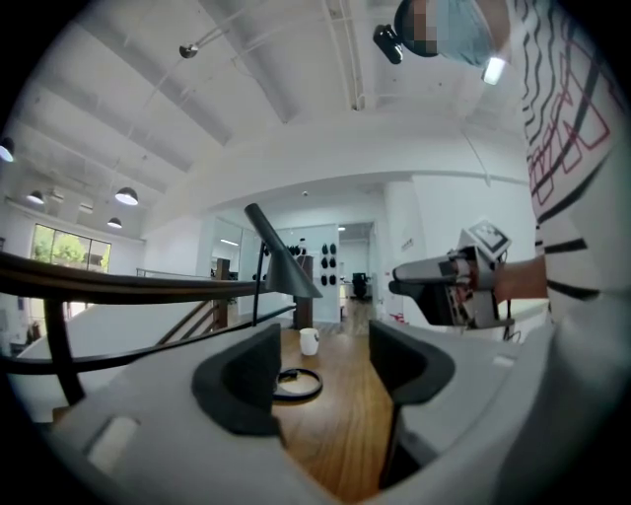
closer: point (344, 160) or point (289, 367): Point (289, 367).
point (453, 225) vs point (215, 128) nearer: Point (453, 225).
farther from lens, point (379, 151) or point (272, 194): Point (272, 194).
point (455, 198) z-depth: 1.33 m.
